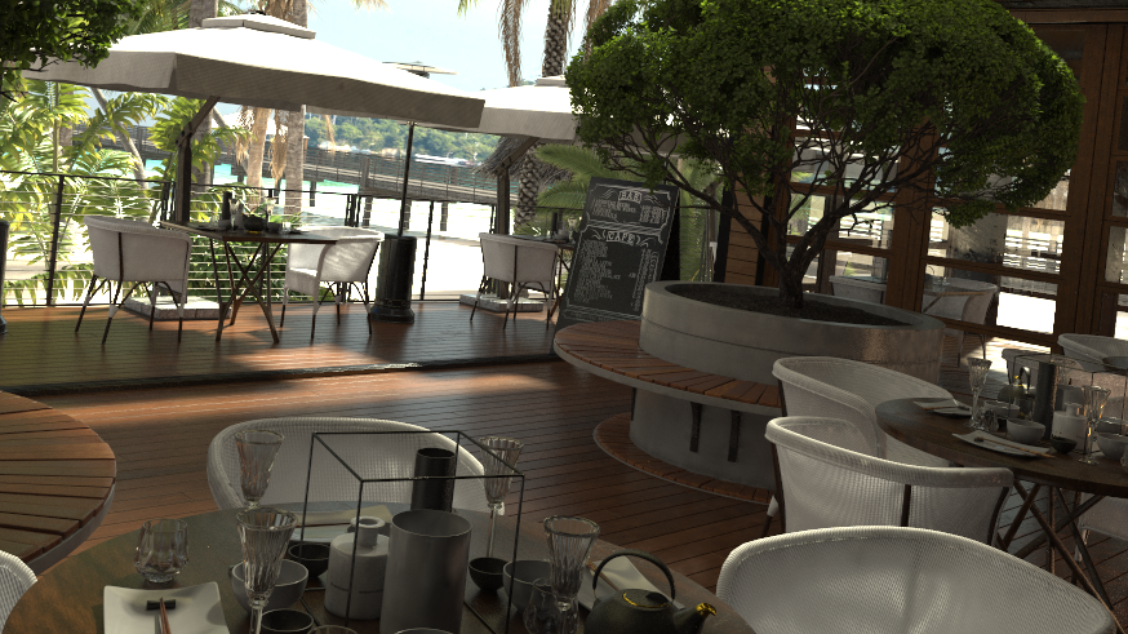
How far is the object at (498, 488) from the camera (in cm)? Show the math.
Edges: (485, 436), (491, 557)
Actual size ≈ 21.8 cm
Size in pixels = √((491 - 485)² + (557 - 436)²) = 121 px
Focal length ≈ 1140 px
Depth = focal length · actual size / size in pixels = 1140 · 21.8 / 121 = 205.4 cm
